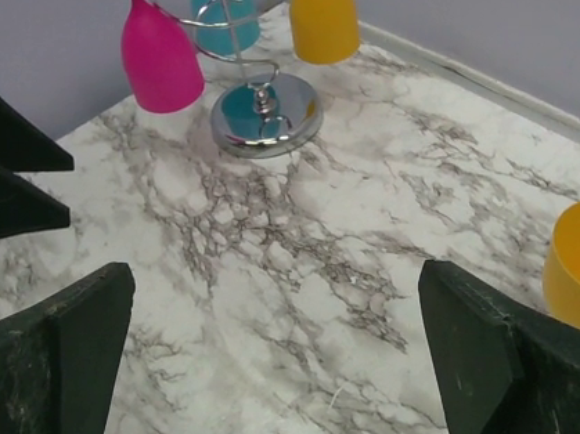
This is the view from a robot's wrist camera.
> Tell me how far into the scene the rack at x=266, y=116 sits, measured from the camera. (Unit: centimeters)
69.5 cm.
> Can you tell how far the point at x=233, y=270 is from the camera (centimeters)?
58.0 cm.
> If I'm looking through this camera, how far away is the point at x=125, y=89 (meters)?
0.837 m.
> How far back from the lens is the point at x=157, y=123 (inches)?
29.5 in.
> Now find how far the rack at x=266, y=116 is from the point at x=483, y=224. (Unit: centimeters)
29.9 cm.
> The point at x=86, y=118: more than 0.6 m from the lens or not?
Yep.
